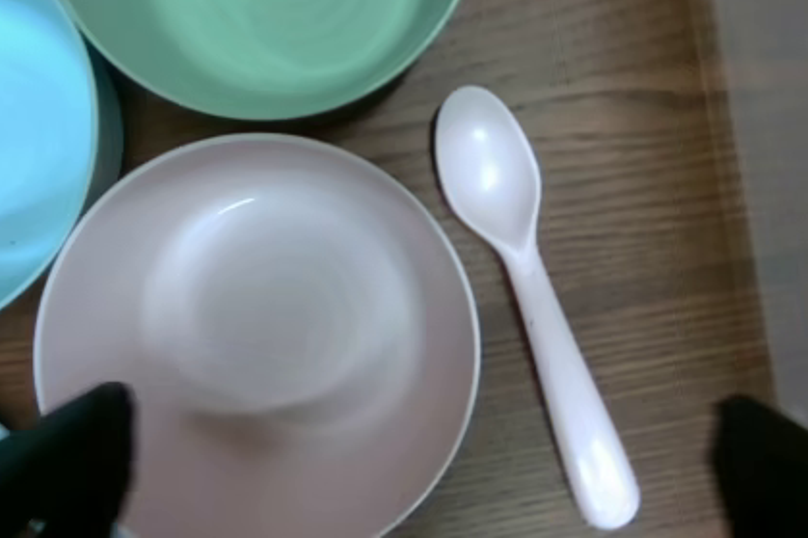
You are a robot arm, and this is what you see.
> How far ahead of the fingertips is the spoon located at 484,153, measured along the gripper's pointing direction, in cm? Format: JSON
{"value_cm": 12.4}
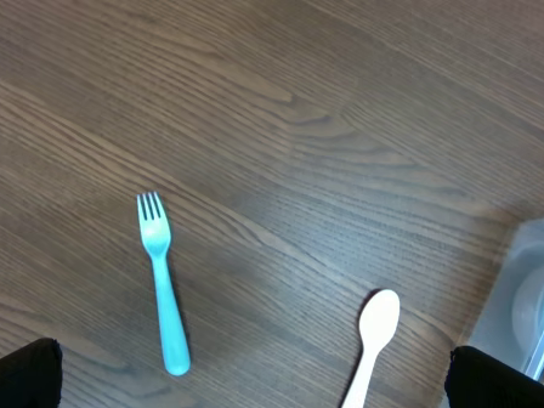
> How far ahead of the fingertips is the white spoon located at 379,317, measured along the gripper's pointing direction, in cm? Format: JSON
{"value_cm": 20.3}
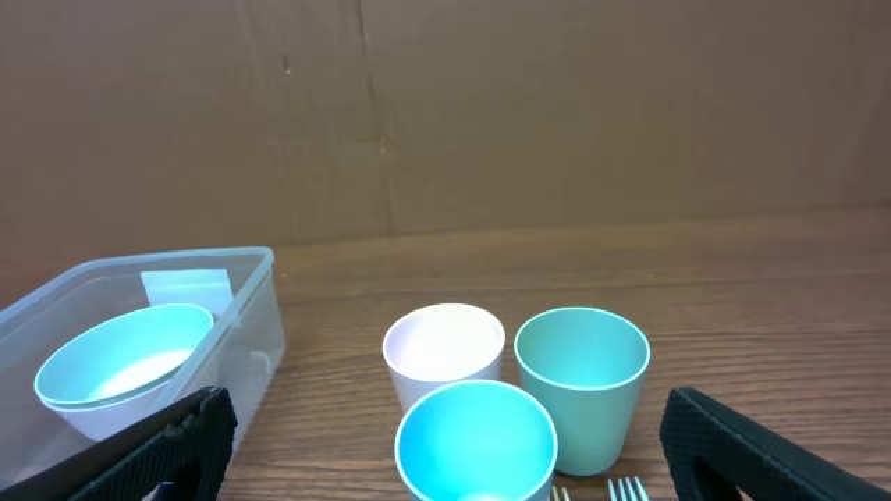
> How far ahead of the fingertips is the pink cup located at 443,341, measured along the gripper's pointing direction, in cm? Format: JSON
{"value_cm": 19.0}
